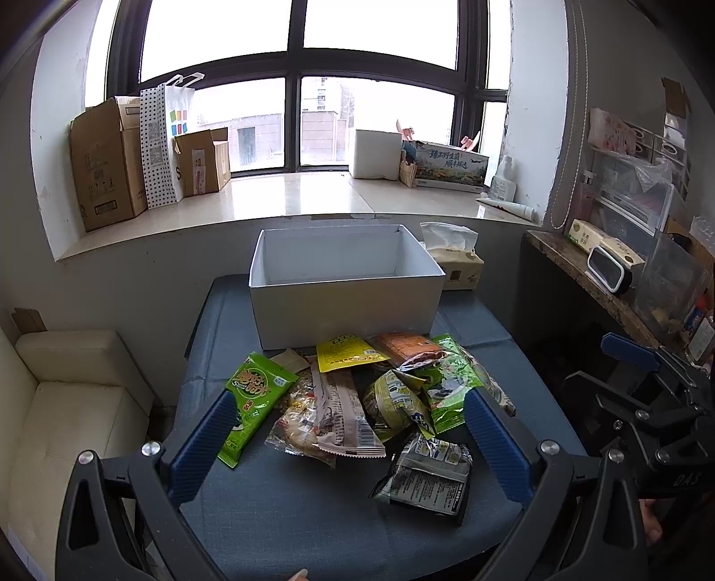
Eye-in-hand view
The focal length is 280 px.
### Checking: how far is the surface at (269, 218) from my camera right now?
21.1 in.

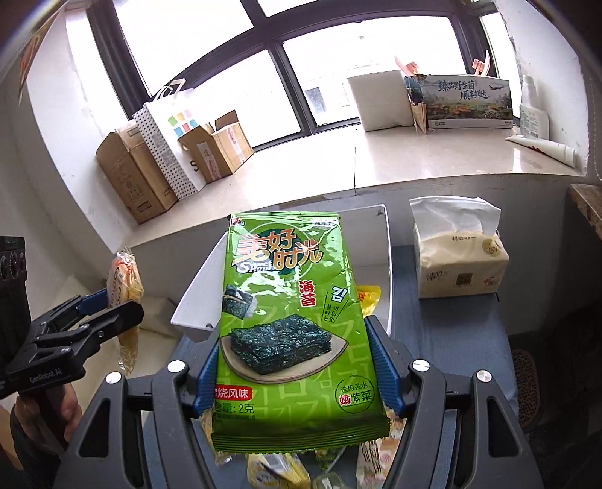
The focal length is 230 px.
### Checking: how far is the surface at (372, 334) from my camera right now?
3.8 in.

